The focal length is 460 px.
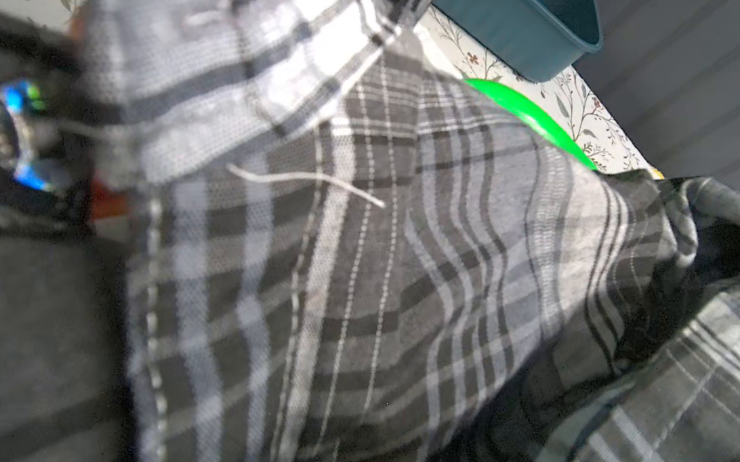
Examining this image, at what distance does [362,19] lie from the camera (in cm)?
8.4

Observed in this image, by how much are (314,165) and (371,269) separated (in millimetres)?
22

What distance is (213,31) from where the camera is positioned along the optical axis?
0.209 ft

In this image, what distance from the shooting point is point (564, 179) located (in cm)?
13.0

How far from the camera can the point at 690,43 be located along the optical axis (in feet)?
1.613

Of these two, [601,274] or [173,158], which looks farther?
[601,274]

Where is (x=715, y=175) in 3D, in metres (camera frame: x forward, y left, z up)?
(0.535, -0.441, 0.066)

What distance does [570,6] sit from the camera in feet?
1.582

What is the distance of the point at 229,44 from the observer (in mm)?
65

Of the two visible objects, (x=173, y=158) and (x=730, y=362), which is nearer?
(x=173, y=158)

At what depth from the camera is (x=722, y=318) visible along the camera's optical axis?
0.373 feet

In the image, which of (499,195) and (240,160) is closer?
(240,160)

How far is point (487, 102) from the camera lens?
12.5 centimetres

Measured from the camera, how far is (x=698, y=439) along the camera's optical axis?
0.095 meters

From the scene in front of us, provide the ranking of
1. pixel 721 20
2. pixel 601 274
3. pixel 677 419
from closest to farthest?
pixel 677 419 < pixel 601 274 < pixel 721 20

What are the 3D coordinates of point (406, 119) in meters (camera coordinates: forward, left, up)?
(0.094, -0.008, 0.022)

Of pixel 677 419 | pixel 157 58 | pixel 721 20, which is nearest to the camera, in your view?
pixel 157 58

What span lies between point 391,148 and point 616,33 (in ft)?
1.884

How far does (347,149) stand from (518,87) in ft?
1.318

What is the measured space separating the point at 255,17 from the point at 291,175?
21 millimetres

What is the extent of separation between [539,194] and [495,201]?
17 millimetres

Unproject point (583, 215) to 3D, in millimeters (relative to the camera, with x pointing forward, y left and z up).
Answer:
(133, -65, 5)

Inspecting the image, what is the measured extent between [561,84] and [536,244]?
431mm
